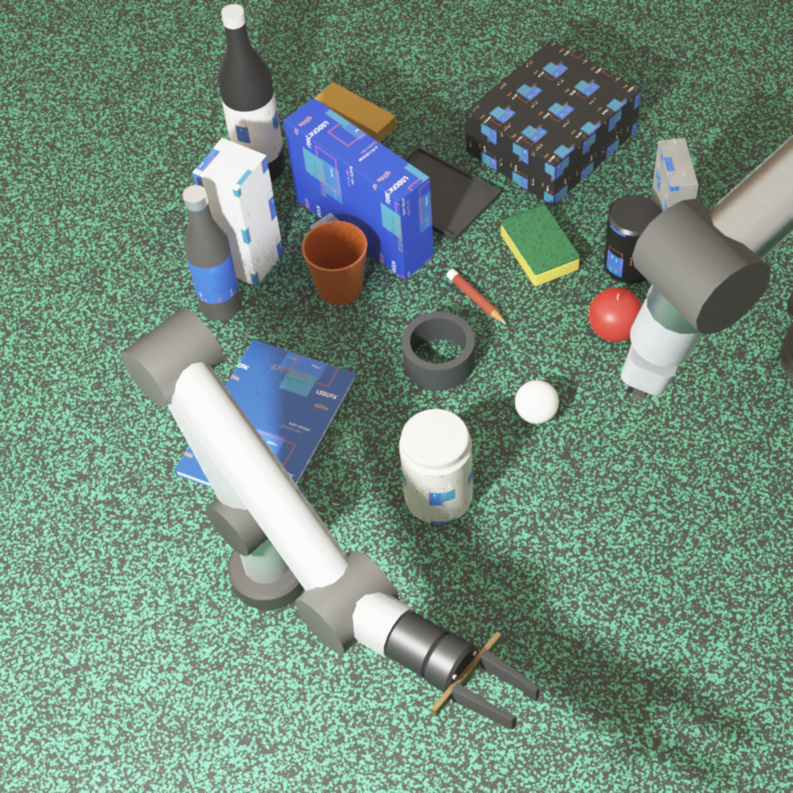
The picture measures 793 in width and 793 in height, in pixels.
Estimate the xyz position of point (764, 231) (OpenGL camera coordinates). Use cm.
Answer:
(37.6, 16.8, -155.5)

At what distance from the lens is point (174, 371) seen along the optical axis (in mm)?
1592

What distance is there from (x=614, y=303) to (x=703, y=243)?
0.499 meters

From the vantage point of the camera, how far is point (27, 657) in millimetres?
1861

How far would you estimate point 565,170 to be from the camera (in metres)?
2.195

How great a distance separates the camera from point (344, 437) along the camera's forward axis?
6.628 ft

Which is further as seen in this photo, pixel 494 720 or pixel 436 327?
pixel 436 327

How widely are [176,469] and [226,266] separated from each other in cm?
28.6

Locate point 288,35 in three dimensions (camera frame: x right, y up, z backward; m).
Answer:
(-0.176, 0.587, -2.473)

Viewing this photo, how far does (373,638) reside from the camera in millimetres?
1543

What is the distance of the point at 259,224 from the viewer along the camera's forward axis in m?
2.107

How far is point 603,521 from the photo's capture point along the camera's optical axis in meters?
1.926

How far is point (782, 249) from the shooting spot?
2.162 meters

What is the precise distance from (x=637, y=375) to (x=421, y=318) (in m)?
0.455

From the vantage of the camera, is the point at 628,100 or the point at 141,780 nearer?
the point at 141,780

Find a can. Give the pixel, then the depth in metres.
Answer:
(626, 235), 2.058 metres

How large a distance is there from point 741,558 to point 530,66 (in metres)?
0.829

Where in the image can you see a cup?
[334,254]

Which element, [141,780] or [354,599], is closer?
[354,599]
